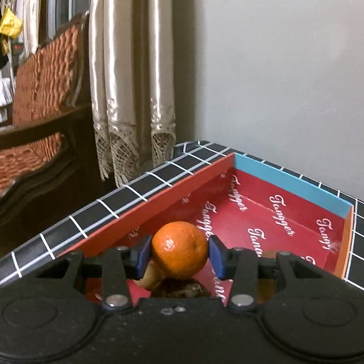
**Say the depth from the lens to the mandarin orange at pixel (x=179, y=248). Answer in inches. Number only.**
4.5

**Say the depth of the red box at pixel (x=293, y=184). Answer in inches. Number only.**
8.9

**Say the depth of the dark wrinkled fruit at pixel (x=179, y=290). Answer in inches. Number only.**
5.5

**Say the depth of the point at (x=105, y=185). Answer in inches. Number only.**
22.8

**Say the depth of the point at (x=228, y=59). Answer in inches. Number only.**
15.4

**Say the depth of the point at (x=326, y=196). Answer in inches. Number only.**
7.9

